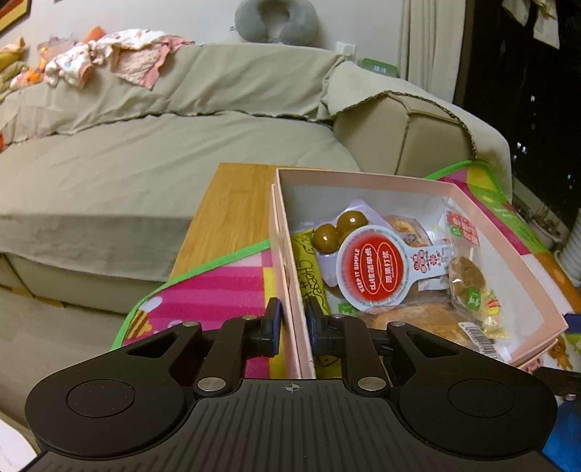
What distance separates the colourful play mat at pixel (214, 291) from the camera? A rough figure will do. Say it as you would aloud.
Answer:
twenty centimetres
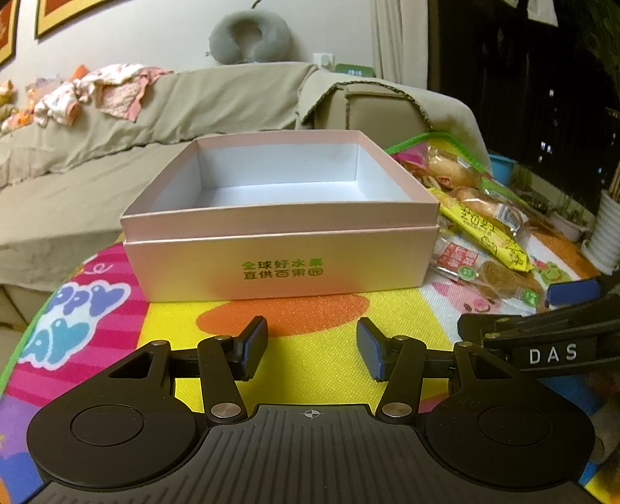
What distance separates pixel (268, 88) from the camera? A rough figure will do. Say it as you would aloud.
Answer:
ninety centimetres
